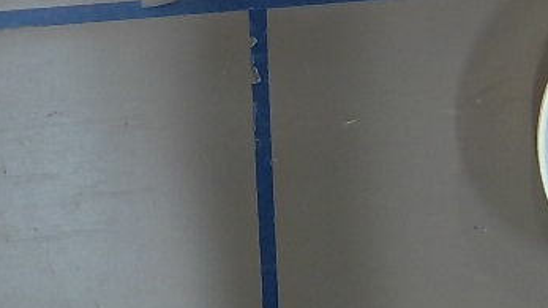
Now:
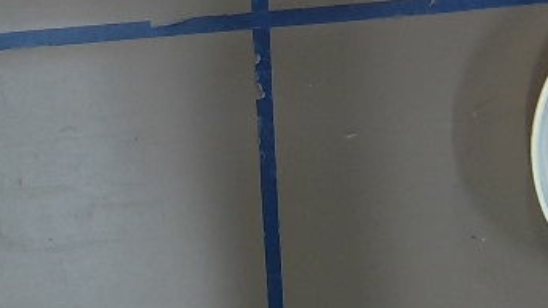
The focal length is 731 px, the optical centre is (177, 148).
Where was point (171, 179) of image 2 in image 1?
[162, 167]
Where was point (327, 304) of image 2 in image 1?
[324, 296]
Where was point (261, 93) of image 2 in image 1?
[257, 78]
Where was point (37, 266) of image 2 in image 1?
[22, 257]
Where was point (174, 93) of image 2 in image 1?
[166, 77]
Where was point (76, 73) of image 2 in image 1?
[63, 55]
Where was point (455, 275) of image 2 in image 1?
[456, 267]
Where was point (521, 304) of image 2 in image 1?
[524, 296]
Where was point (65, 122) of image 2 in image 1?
[51, 107]
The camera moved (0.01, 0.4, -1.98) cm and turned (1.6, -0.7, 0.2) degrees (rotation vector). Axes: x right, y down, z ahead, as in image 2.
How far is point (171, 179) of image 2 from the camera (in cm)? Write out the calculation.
Same point in image 1: (162, 167)
Lens distortion: small
Corrected for the turn = (162, 167) rotated by (-1.6, 0.7, -0.2) degrees = (171, 187)
Disparity in y = 187 - 179 = 8 px, too small to triangulate
Depth by eye ~ 44.7 cm
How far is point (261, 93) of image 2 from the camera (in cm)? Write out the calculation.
Same point in image 1: (257, 78)
Lens distortion: small
Corrected for the turn = (257, 78) rotated by (-1.6, 0.7, -0.2) degrees = (266, 98)
Disparity in x = 266 - 261 = 5 px, too small to triangulate
Depth by eye ~ 43.7 cm
